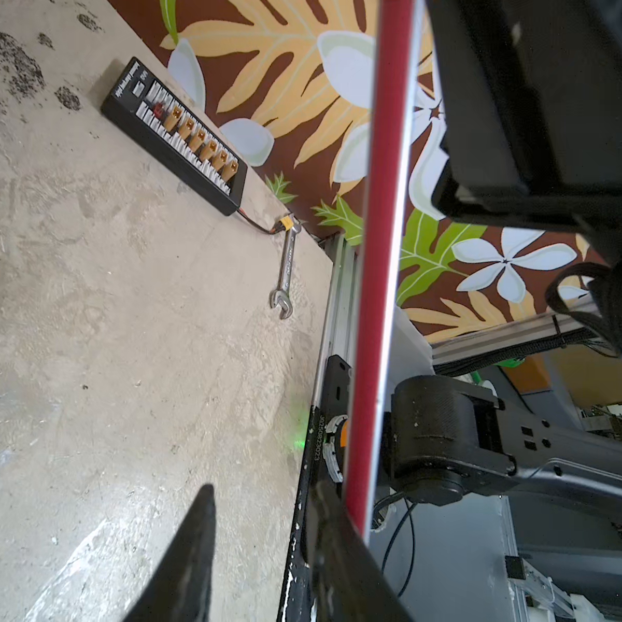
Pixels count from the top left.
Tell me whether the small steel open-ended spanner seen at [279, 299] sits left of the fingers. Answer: No
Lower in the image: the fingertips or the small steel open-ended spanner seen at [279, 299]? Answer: The fingertips
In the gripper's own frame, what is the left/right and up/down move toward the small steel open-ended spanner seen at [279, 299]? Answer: Right 16 millimetres, then down 78 millimetres
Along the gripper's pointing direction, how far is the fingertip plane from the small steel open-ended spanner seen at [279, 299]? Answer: Roughly 285 millimetres
